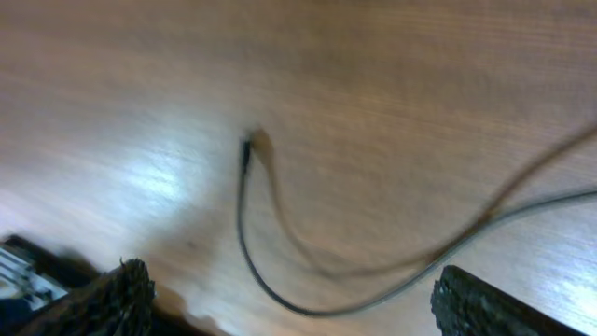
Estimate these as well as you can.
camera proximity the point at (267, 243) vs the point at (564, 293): The point at (564, 293).
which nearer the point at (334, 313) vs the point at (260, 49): The point at (260, 49).
